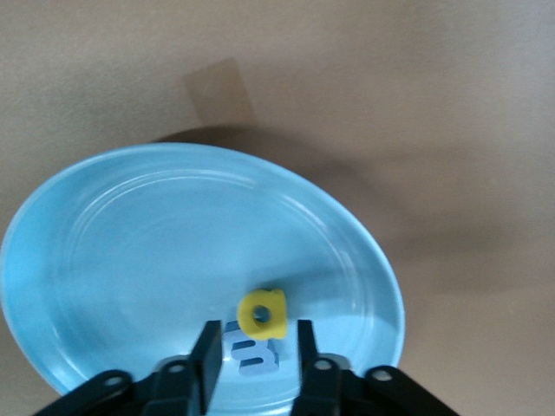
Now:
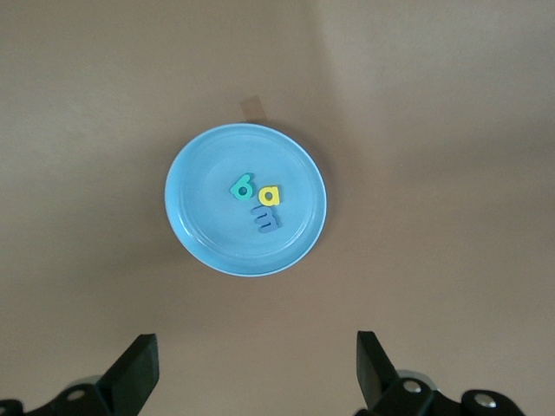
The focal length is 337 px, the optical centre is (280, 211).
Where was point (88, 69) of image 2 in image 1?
out of view
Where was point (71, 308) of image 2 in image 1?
out of view
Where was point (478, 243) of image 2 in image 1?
out of view
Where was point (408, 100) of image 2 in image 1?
out of view
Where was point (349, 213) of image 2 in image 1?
[439, 342]
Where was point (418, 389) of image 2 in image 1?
on the gripper
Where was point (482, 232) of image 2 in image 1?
out of view
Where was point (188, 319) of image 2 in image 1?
out of view
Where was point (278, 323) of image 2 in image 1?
out of view
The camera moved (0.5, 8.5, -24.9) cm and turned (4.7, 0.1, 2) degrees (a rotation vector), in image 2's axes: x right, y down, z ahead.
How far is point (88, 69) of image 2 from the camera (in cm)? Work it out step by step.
In image 1: out of view, so can't triangulate
Depth ≈ 38.7 cm
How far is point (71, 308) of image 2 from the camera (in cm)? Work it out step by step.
In image 1: out of view, so can't triangulate
Depth ≈ 50.6 cm
